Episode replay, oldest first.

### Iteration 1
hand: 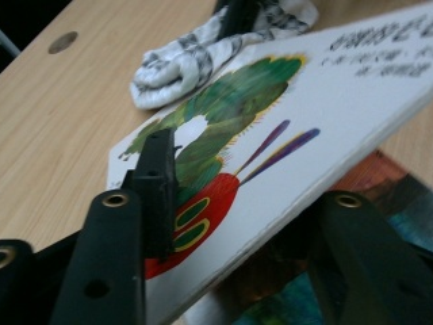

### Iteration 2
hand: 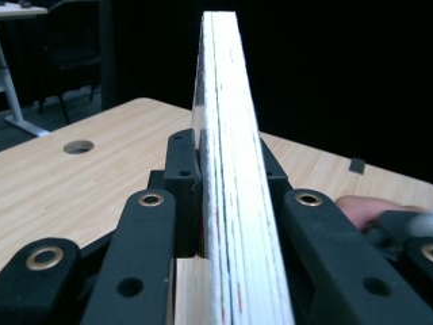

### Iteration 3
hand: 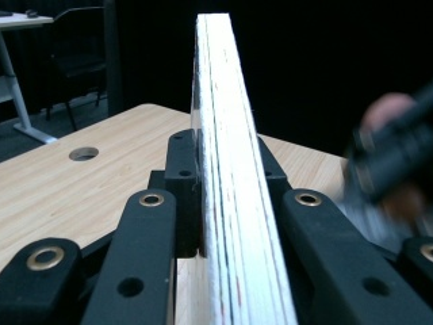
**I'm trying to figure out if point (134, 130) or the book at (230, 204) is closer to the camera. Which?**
the book at (230, 204)

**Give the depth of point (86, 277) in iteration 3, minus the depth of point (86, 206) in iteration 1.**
-149 millimetres

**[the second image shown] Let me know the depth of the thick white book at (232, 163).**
roughly 75 millimetres

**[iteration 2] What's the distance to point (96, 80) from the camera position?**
roughly 2098 millimetres

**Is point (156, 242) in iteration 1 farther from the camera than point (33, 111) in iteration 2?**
nope

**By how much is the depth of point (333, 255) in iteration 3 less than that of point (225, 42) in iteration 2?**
56 millimetres

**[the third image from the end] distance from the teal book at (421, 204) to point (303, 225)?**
roughly 96 millimetres

